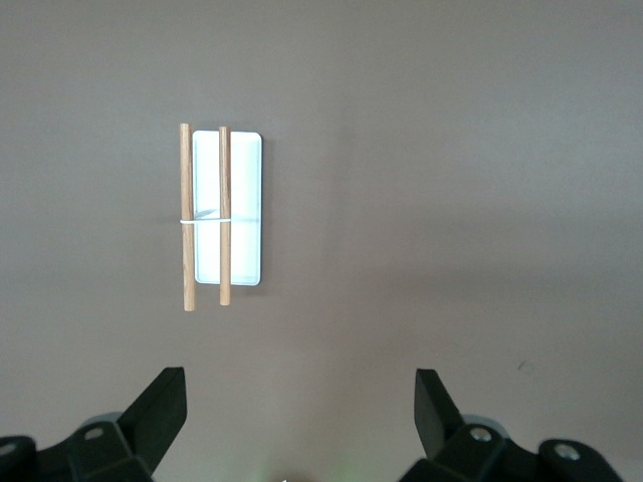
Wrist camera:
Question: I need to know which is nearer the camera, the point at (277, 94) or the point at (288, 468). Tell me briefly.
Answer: the point at (277, 94)

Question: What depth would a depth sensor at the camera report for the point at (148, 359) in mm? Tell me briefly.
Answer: Somewhere near 667 millimetres.

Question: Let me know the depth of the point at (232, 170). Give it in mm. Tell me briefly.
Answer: Estimated at 592 millimetres.

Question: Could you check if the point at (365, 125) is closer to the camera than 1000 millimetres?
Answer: Yep

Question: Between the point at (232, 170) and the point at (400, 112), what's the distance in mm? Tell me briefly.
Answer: I get 269 millimetres.

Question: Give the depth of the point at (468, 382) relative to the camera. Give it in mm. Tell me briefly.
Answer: Somewhere near 664 millimetres.

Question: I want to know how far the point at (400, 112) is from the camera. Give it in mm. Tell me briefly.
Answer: Approximately 587 millimetres.

